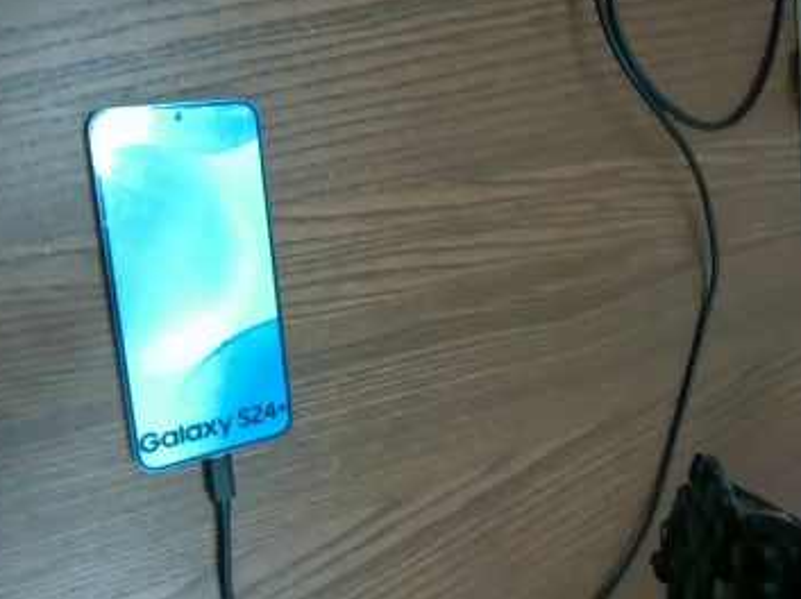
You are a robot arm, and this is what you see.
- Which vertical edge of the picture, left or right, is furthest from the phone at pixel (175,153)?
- right
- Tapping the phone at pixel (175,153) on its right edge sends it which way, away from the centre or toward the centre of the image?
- away from the centre
